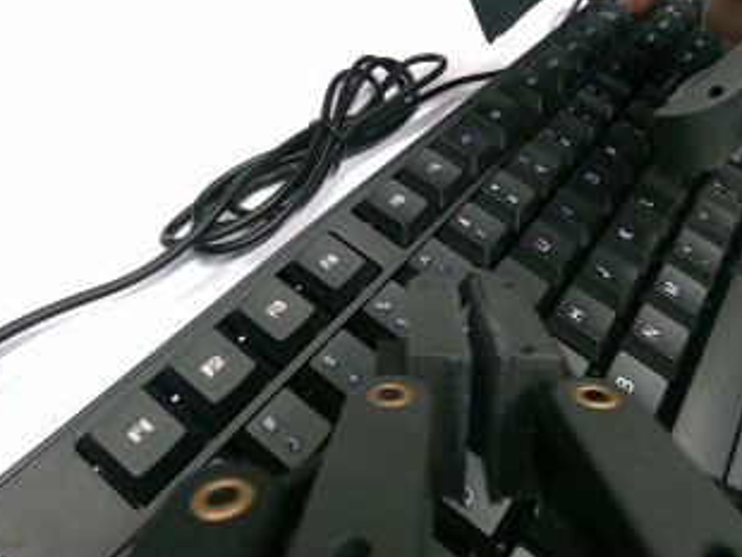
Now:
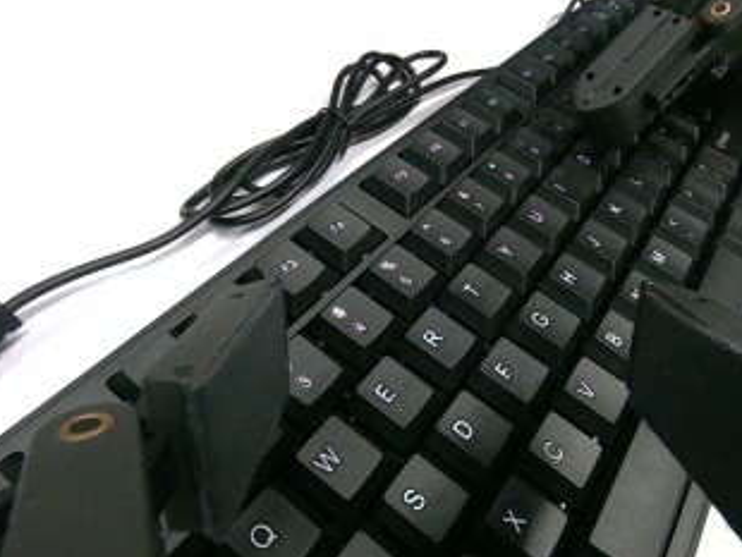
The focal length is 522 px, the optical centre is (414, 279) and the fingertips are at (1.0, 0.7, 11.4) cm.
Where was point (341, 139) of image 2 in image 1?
[333, 154]
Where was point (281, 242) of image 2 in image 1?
[268, 280]
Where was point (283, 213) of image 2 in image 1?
[272, 237]
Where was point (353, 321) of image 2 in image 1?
[344, 371]
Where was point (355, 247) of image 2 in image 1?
[347, 284]
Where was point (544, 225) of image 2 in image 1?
[550, 255]
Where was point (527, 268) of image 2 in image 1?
[532, 305]
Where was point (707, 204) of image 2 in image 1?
[722, 226]
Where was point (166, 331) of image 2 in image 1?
[141, 384]
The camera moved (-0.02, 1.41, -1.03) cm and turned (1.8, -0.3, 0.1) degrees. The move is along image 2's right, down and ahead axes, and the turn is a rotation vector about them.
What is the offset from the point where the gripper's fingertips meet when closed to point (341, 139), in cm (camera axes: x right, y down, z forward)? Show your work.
Same point in image 1: (333, 154)
Lens distortion: small
Corrected for the turn = (333, 154) rotated by (-1.8, 0.3, -0.1) degrees = (336, 171)
Disparity in y = 171 - 139 = 32 px
Pixels from centre = 171 - 279 = -108 px
Depth = (focal length * move down - pixels from centre * move ahead) / disparity = (522 * 1.41 - (-108) * (-1.03)) / 32 = (736.02 - 111.24) / 32 = 624.78 / 32 = 19.5 cm
Right of the camera = (x - centre x) * depth / focal length = (341 - 414) * 19.5 / 522 = -2.7 cm
Down from the camera = (y - centre y) * depth / focal length = (139 - 279) * 19.5 / 522 = -5.2 cm
From the fingertips = (right, down, depth) - fingertips = (-2.7, -5.2, 19.5) - (1.0, 0.7, 11.4) = (-3.7, -5.9, 8.1) cm
Between the fingers? no
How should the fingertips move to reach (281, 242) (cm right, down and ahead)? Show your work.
Same point in image 1: (268, 280)
Lens distortion: small
Corrected for the turn = (268, 280) rotated by (-1.8, 0.3, -0.1) degrees = (271, 297)
Disparity in y = 297 - 242 = 55 px
Pixels from centre = 297 - 279 = 18 px
Depth = (focal length * move down - pixels from centre * move ahead) / disparity = (522 * 1.41 - 18 * (-1.03)) / 55 = (736.02 - (-18.54)) / 55 = 754.56 / 55 = 13.7 cm
Right of the camera = (x - centre x) * depth / focal length = (281 - 414) * 13.7 / 522 = -3.5 cm
Down from the camera = (y - centre y) * depth / focal length = (242 - 279) * 13.7 / 522 = -1.0 cm
From the fingertips = (right, down, depth) - fingertips = (-3.5, -1.0, 13.7) - (1.0, 0.7, 11.4) = (-4.5, -1.7, 2.3) cm
Between the fingers? no
